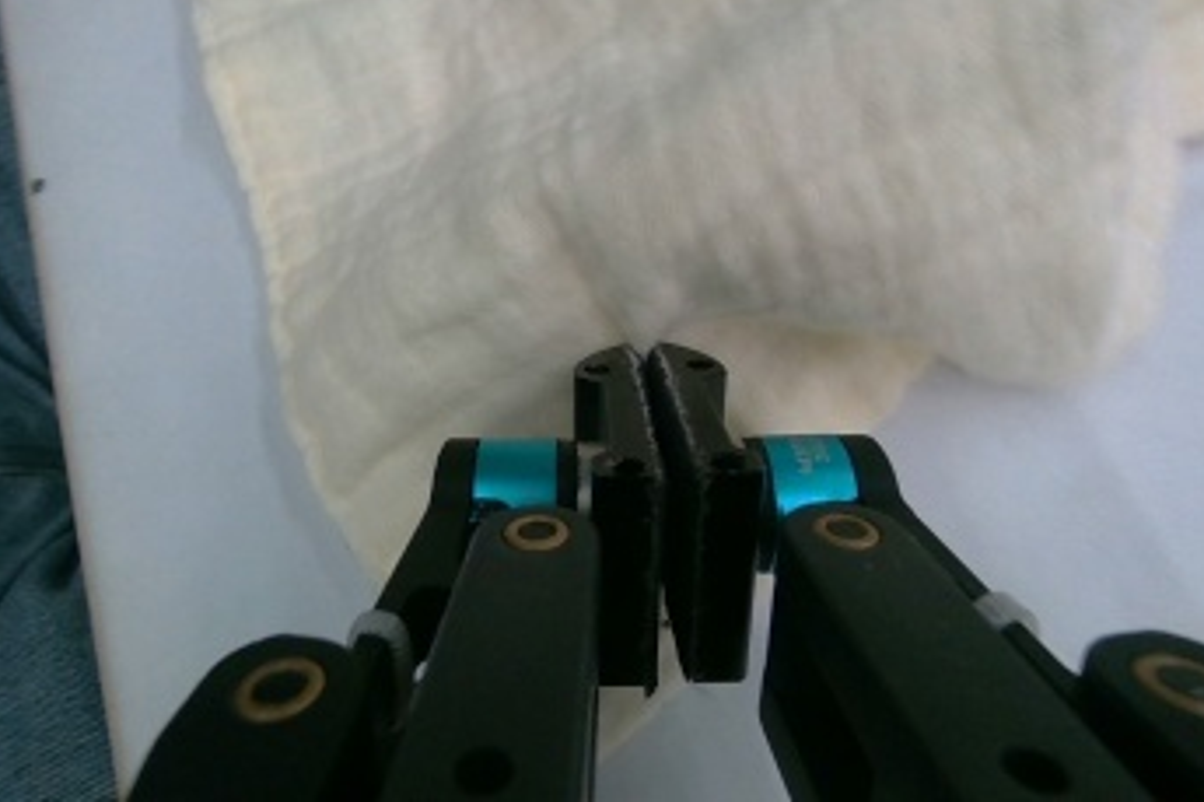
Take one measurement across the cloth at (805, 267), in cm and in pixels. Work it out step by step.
Physical size ≈ 14.5 cm
Opposite edges: (267, 267), (1160, 267)
Size in pixels = 1160 - 267 = 893 px
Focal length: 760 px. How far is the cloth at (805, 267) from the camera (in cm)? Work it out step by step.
Depth = focal length · physical size / size in pixels = 760 · 14.5 / 893 = 12.3 cm
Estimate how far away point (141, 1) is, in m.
0.155
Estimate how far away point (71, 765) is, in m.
0.169
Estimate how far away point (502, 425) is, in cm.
10.0
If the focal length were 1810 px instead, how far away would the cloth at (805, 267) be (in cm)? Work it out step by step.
Depth = focal length · physical size / size in pixels = 1810 · 14.5 / 893 = 29.4 cm
